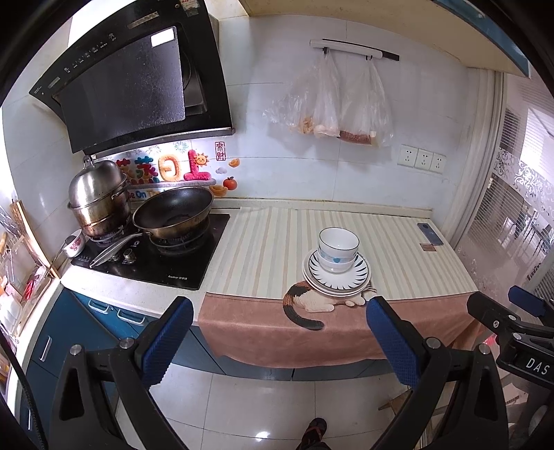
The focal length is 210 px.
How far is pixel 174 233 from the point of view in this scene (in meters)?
0.584

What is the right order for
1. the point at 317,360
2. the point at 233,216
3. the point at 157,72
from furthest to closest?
1. the point at 233,216
2. the point at 317,360
3. the point at 157,72

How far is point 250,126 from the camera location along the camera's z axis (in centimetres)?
70.3

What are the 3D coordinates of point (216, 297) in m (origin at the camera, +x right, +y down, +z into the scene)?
(-0.170, 0.170, 0.543)

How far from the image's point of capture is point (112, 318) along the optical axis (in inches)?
23.45

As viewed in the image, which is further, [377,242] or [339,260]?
[377,242]

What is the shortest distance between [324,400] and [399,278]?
31.95 inches

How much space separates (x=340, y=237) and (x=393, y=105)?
0.553 meters

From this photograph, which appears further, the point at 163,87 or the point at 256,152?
the point at 256,152

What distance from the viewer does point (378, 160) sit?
749 millimetres

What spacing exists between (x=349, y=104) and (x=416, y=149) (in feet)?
1.189

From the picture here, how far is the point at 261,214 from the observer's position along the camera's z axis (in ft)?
2.853

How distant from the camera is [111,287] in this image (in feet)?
1.751

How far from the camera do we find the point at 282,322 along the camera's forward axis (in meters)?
0.489

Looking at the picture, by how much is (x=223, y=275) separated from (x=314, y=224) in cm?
40.1

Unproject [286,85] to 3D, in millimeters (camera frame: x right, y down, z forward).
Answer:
(27, -517, 599)

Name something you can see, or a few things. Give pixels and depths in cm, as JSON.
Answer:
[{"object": "striped cloth", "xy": [263, 242], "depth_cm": 73.0}]

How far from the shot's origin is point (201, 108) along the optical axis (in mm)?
584
